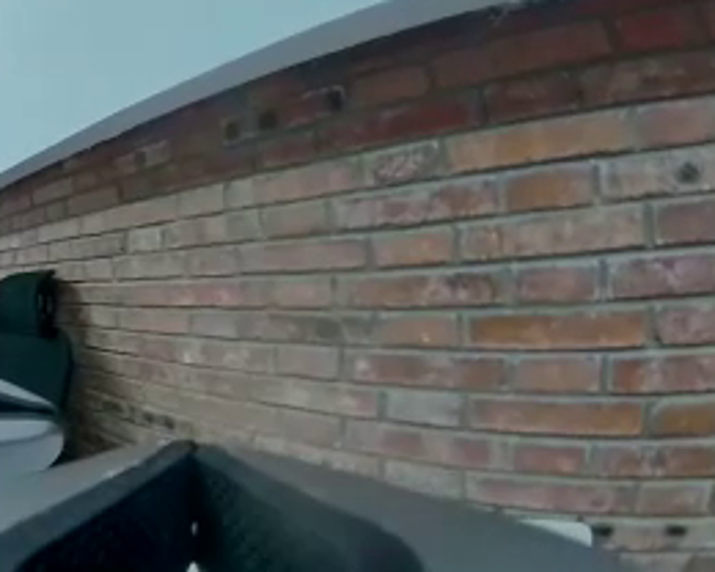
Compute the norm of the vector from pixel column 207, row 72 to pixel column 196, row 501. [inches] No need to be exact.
roughly 22 in
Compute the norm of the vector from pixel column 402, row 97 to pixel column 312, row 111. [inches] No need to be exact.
roughly 5 in
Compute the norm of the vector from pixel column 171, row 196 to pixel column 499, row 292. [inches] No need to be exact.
roughly 23 in
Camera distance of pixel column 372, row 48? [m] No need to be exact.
Maybe 0.55 m.
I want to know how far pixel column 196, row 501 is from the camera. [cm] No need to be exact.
10 cm.
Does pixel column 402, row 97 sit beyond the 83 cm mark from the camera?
no
